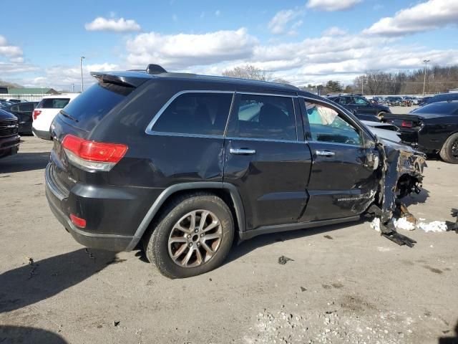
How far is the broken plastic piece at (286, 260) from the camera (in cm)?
404.3
